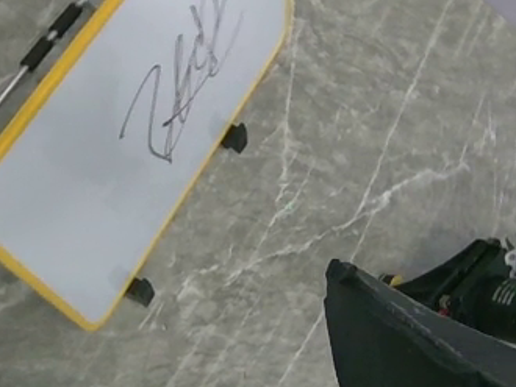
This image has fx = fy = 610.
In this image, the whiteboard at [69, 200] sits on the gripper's left.
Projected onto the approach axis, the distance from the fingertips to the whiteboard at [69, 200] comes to 126 millimeters.
